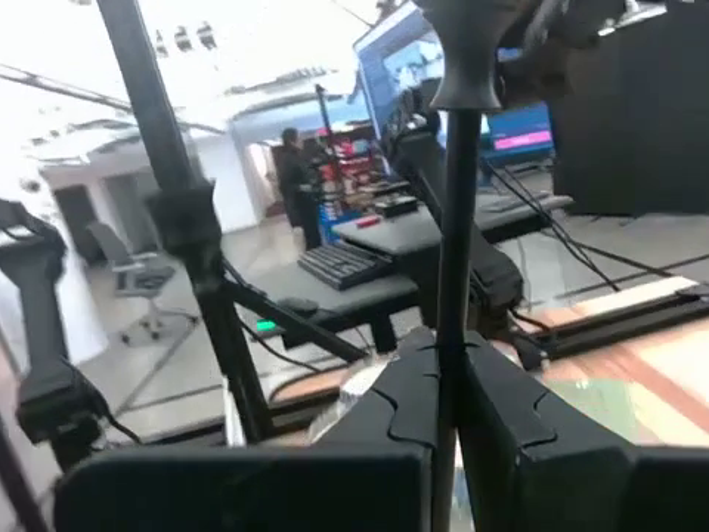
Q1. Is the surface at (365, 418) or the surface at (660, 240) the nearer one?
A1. the surface at (365, 418)

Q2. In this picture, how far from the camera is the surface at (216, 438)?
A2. 0.69 meters

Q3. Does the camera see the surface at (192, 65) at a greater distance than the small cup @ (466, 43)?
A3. yes

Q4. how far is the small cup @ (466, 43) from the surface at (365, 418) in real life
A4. 0.07 meters

